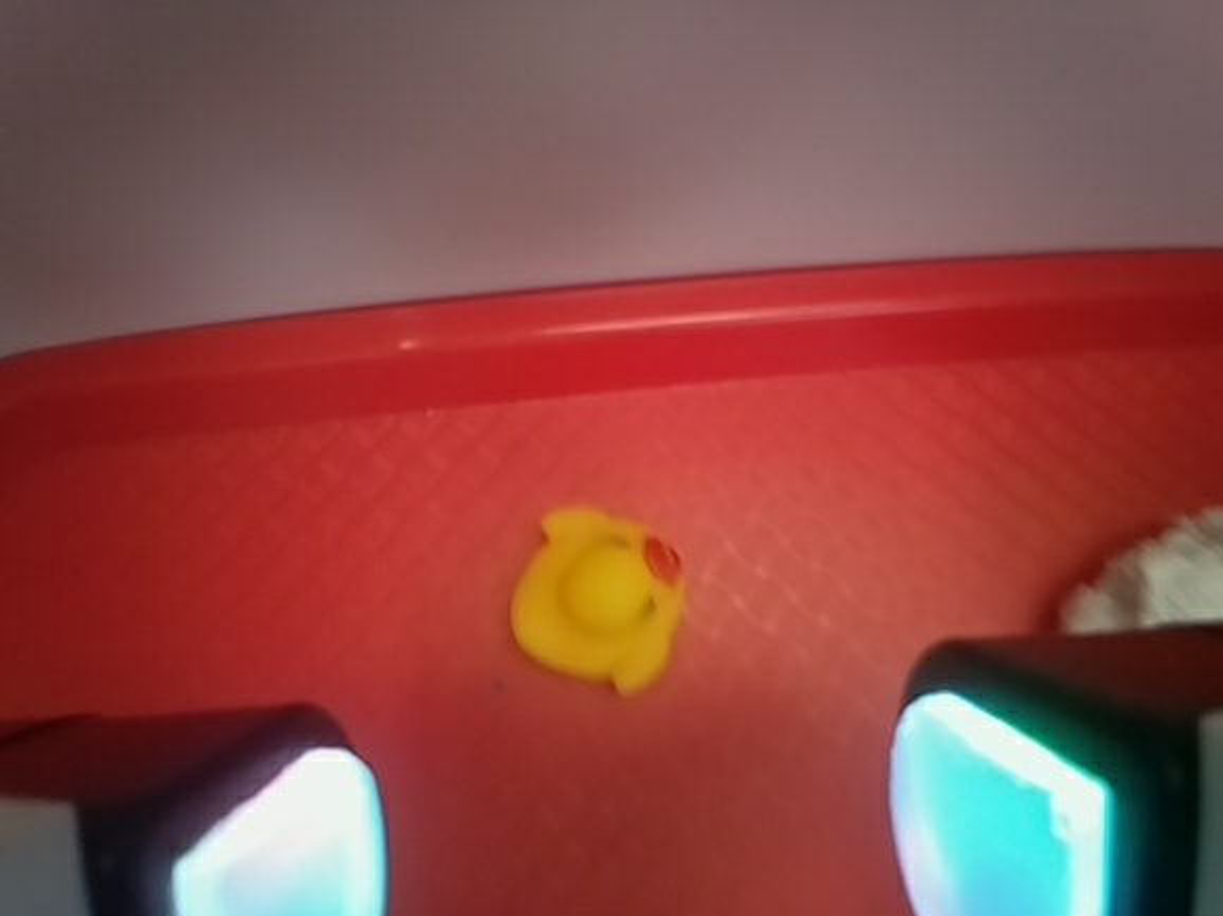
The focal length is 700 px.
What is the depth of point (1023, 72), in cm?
13.6
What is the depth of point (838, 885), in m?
0.144
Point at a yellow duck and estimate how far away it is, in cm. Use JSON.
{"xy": [599, 599], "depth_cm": 14.7}
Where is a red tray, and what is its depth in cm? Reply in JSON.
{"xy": [885, 458], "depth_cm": 16.5}
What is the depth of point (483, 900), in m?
0.141
